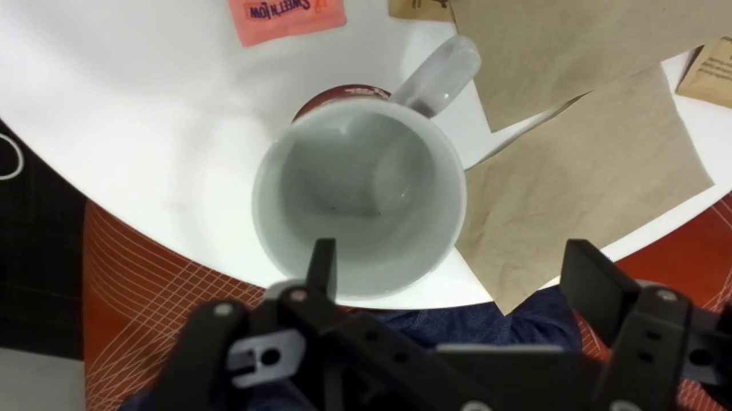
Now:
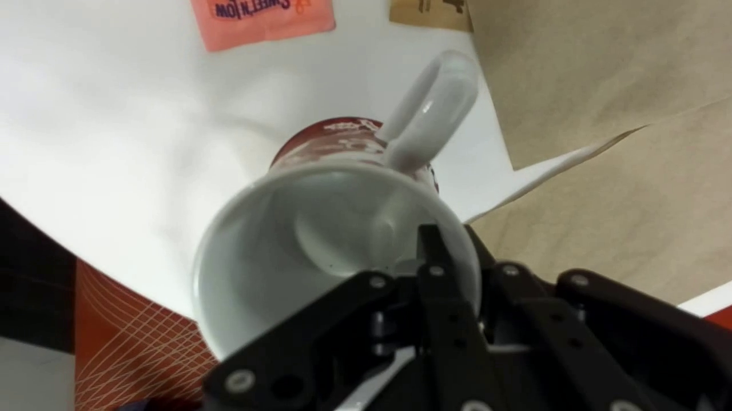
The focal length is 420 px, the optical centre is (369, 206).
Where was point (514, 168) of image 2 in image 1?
[492, 130]
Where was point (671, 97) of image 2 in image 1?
[609, 67]
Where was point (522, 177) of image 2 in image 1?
[498, 137]
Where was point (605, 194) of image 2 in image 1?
[564, 148]
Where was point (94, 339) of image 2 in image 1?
[104, 331]
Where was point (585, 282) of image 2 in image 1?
on the gripper
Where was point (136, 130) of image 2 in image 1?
[183, 115]
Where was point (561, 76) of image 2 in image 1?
[525, 54]
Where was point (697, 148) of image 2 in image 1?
[631, 106]
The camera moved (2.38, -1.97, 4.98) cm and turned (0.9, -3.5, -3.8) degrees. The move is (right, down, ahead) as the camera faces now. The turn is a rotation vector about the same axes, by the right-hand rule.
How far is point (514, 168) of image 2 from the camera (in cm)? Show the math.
In image 1: (492, 130)
Lens distortion: small
With the camera's turn undone = (492, 130) rotated by (-0.9, 3.5, 3.8) degrees = (525, 145)
Disparity in y = 145 - 168 = -23 px
Pixels from centre = 145 - 206 = -61 px
Depth = (focal length * move down - pixels from centre * move ahead) / disparity = (420 * (-1.97) - (-61) * 4.98) / (-23) = (-827.4 - (-303.78)) / (-23) = -523.62 / (-23) = 22.8 cm
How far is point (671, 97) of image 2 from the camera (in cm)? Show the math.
In image 1: (609, 67)
Lens distortion: small
With the camera's turn undone = (609, 67) rotated by (-0.9, 3.5, 3.8) degrees = (652, 87)
Disparity in x = 652 - 671 = -19 px
Pixels from centre = 652 - 369 = 283 px
Depth = (focal length * move right - pixels from centre * move ahead) / disparity = (420 * 2.38 - 283 * 4.98) / (-19) = (999.6 - 1409.34) / (-19) = -409.74 / (-19) = 21.6 cm
